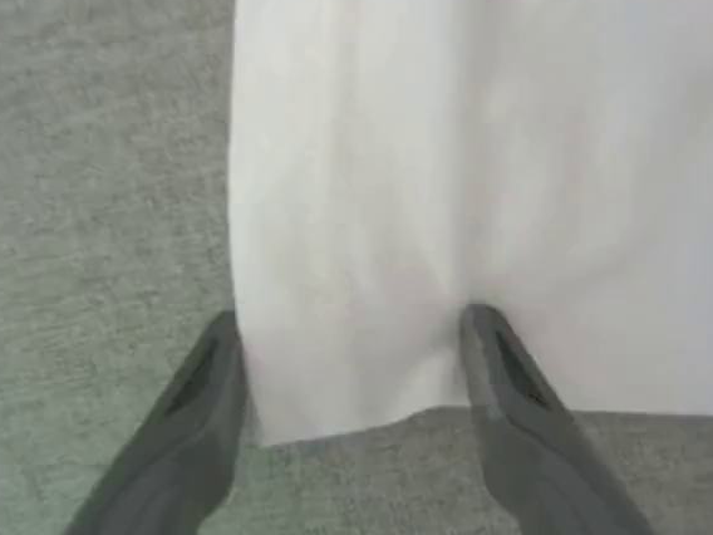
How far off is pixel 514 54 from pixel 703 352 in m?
0.058

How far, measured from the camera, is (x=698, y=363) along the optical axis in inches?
3.94

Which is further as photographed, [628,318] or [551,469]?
[628,318]

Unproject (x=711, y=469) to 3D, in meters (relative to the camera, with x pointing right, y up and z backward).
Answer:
(0.057, -0.033, -0.099)

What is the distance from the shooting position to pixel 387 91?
0.322 feet

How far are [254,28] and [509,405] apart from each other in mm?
69

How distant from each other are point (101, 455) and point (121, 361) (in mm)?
16

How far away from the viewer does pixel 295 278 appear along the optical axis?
0.100m

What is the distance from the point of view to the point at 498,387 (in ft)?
0.276

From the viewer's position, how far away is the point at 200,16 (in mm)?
99

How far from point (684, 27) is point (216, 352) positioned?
0.296 ft

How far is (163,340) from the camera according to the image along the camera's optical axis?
0.103 m

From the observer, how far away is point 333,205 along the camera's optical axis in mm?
99

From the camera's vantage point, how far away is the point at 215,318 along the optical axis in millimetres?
100

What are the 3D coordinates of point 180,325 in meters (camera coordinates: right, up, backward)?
(-0.028, -0.009, -0.102)

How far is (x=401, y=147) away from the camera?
0.324ft

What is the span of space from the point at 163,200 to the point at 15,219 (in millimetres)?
26

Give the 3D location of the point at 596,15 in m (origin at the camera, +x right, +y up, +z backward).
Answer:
(0.039, 0.041, -0.097)

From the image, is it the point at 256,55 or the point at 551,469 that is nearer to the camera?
the point at 551,469

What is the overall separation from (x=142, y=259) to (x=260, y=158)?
0.082 ft

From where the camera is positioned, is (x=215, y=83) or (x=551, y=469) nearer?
(x=551, y=469)
